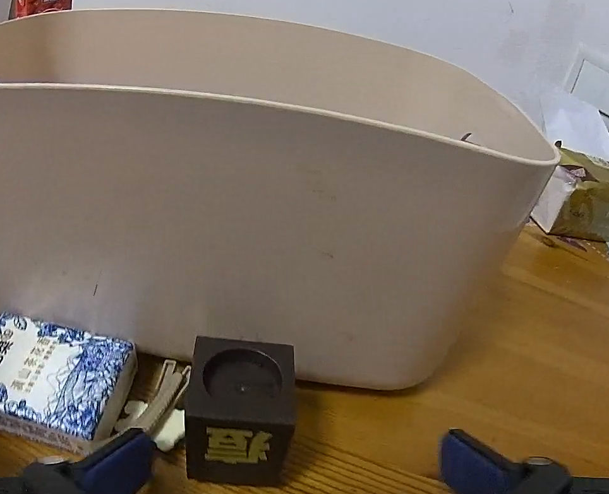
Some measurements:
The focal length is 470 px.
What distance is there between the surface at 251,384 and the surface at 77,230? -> approximately 7.6 centimetres
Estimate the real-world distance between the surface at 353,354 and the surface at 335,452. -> approximately 4.0 centimetres
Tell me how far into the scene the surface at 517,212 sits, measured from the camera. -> approximately 13.9 centimetres
